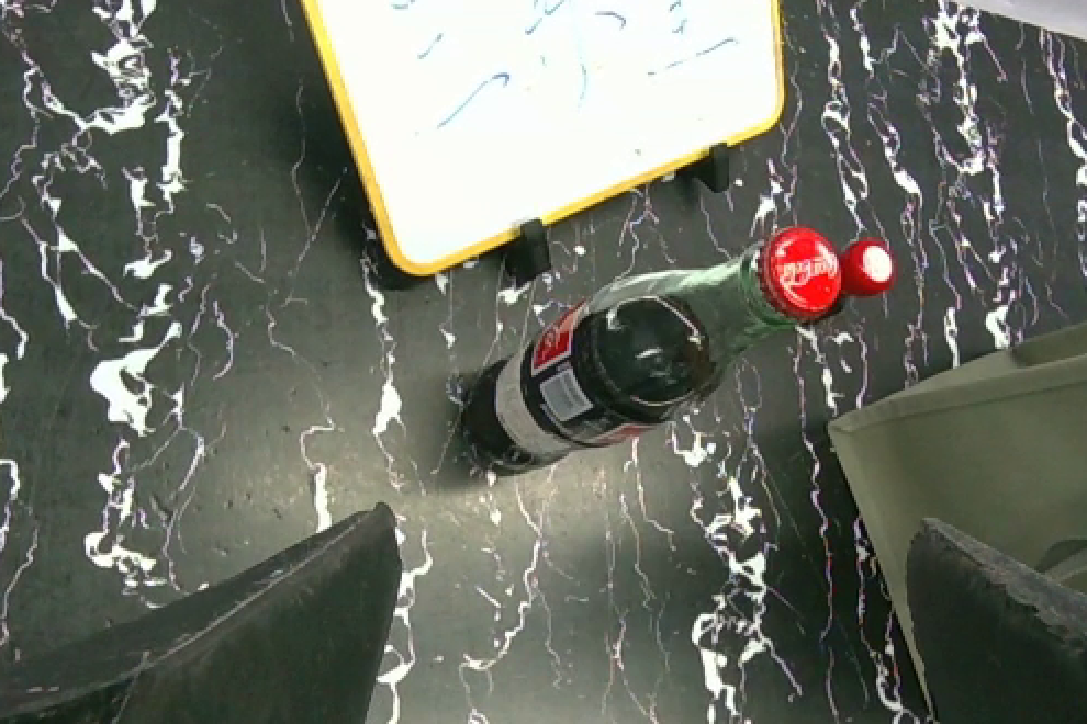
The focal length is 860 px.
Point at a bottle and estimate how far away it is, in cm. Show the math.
Location: (646, 347)
Edges: (637, 277), (707, 394)
Apparent size = sqrt((707 - 637)^2 + (394 - 277)^2) = 136 px
Real size ≈ 5.1 cm
Depth = focal length * real size / apparent size = 860 * 5.1 / 136 = 32.2 cm
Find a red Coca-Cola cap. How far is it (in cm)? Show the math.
Location: (798, 259)
Edges: (801, 229), (801, 317)
Apparent size = 317 - 229 = 88 px
Real size ≈ 2.6 cm
Depth = focal length * real size / apparent size = 860 * 2.6 / 88 = 25.4 cm
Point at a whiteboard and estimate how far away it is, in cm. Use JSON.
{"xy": [539, 49], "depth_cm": 45.6}
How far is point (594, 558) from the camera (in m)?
0.51
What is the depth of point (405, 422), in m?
0.47
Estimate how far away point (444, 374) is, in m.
0.48
